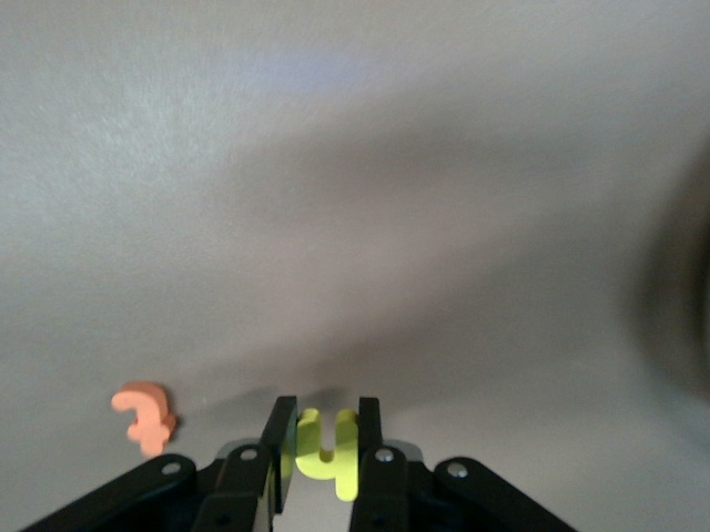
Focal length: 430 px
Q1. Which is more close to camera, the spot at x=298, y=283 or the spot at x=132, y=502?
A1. The spot at x=132, y=502

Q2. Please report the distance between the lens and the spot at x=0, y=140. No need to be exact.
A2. Approx. 15 cm

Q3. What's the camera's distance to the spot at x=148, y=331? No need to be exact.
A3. Approx. 17 cm

